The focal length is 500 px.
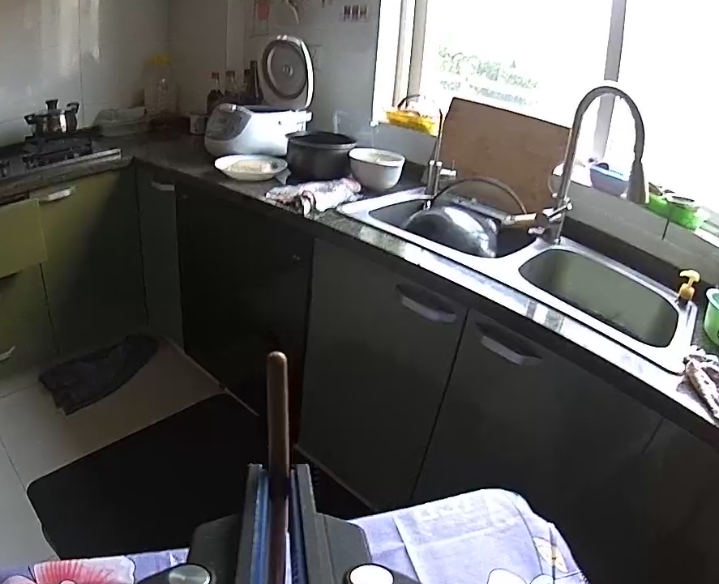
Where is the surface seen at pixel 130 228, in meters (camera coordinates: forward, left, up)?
(1.704, 0.833, 0.257)

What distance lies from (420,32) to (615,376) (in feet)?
4.359

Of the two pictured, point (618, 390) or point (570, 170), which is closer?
point (618, 390)

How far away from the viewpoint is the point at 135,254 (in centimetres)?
176.9

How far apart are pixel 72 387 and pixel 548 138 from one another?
1.813 metres

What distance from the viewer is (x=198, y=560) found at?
82mm

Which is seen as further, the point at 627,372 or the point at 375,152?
the point at 375,152

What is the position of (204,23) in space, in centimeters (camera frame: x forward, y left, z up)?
(187.3, 60.9, 119.4)

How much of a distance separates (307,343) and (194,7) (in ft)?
5.376

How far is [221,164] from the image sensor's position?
4.533 feet

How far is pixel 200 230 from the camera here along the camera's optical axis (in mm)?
1469

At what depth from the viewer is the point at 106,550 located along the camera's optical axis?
1.086 m

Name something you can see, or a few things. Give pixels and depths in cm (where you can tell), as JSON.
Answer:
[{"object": "dark chopstick", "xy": [276, 413]}, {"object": "flowered cloth", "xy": [483, 543], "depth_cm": 50.9}]

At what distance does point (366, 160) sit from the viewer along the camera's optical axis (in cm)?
132.8

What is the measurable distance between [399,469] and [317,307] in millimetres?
451

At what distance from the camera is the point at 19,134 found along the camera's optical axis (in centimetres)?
167.0

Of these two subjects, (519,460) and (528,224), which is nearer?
(519,460)

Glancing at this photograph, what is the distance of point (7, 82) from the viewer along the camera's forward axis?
5.068ft
